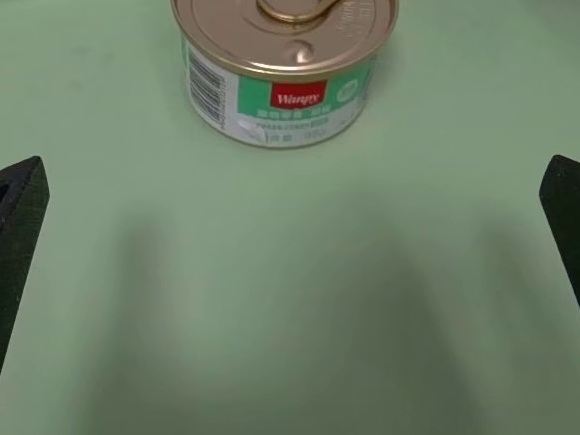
> The surface at (391, 76) from the surface at (398, 375), distance in cm? Reply in plain English.
I get 10.6 cm.
> The surface at (418, 117) from the surface at (495, 427), distance in cm? Reply in plain English.
I get 10.1 cm.
> The surface at (465, 334) from the surface at (75, 306), distance in cm? Reply in plain English.
I get 10.5 cm.
> Can you tell how far the surface at (465, 334) is from the camera in cm? Reply in plain English.
17.9 cm, roughly.
> In terms of distance to the camera, which is greater: the surface at (75, 306) or the surface at (418, 117)? Reply in plain English.
The surface at (418, 117) is farther.
> Camera distance of the surface at (398, 375) in cm? Reply in plain English.
Its depth is about 17.1 cm.
> For this image, determine the depth of the surface at (391, 76). Give it in cm. Reply in plain English.
22.8 cm, roughly.
